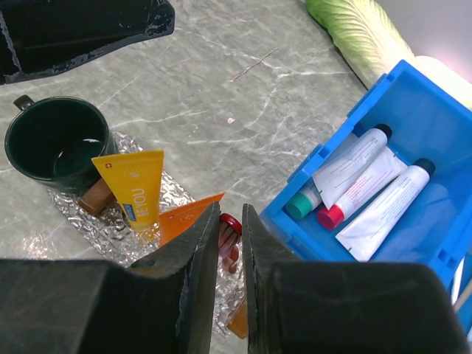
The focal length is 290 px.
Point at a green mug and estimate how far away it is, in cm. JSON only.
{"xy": [53, 139], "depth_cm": 32.0}
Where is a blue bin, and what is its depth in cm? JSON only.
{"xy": [430, 123], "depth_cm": 35.8}
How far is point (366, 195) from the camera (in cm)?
36.6
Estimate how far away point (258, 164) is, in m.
0.389
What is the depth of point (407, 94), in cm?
35.2
